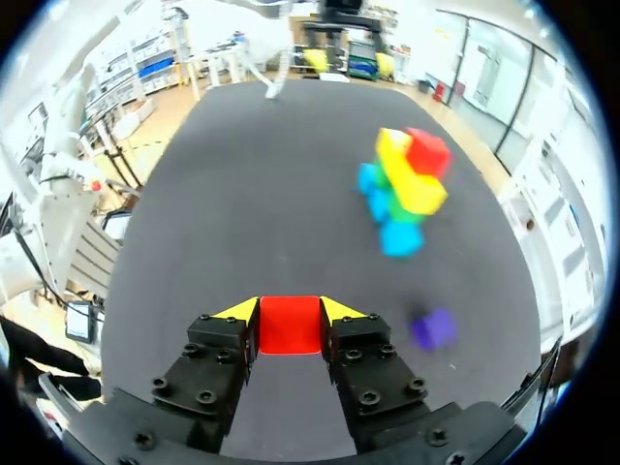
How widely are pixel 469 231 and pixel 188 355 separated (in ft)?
1.151

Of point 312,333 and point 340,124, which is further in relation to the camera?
point 340,124

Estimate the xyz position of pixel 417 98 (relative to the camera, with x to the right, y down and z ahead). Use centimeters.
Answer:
(227.3, -240.0, 280.8)

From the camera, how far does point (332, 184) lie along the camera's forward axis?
26.4cm

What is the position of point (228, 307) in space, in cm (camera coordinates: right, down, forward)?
(-6.4, 7.7, 17.3)

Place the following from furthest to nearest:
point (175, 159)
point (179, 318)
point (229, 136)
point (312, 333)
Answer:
point (229, 136)
point (175, 159)
point (179, 318)
point (312, 333)

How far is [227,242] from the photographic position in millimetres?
212

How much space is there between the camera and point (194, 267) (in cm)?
19.3

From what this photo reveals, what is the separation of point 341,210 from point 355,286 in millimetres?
93

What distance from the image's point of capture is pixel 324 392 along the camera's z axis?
0.429ft

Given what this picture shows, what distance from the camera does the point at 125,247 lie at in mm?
200

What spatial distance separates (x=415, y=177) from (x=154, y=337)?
28.8 centimetres

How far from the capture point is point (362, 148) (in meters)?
0.315

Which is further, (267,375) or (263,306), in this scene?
(267,375)

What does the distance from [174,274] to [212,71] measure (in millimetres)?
3016

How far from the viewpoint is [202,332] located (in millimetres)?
64

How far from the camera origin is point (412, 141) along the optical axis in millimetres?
144

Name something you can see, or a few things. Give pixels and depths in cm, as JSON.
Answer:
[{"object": "purple cube", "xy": [433, 328], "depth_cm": 13.3}]
